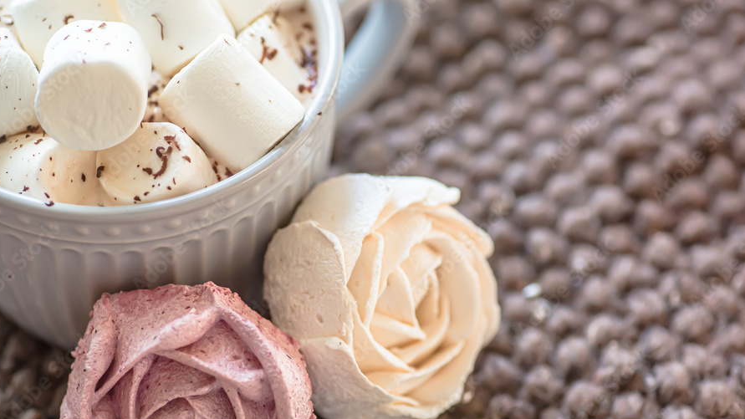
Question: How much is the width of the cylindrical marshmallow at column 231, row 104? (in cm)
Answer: 2.1

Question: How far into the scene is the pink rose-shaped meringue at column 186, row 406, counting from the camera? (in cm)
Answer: 24.3

